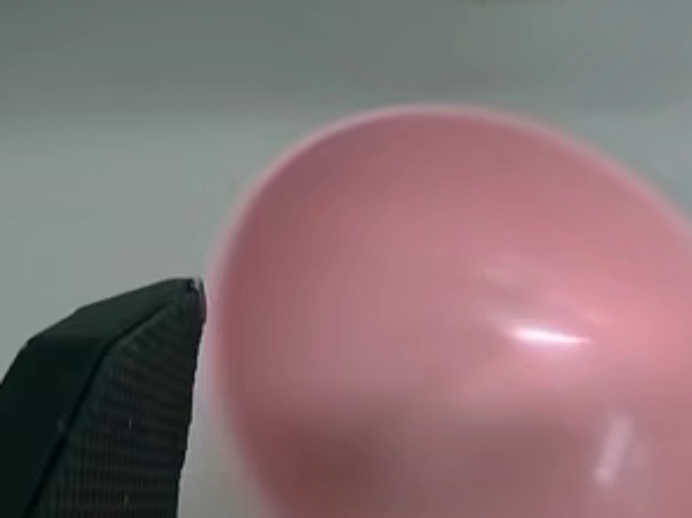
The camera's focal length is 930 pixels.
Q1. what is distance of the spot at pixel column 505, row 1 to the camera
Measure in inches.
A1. It's roughly 13.0 inches from the lens.

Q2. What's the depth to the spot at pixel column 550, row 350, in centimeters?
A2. 24.6 centimeters, roughly.

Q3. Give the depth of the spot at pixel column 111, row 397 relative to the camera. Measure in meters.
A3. I'd say 0.076 meters.

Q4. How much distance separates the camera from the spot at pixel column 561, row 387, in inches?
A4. I'd say 9.6 inches.

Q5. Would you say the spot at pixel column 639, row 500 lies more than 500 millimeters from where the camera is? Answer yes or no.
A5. No.

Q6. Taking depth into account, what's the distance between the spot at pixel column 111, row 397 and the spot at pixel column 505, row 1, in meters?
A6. I'd say 0.286 meters.

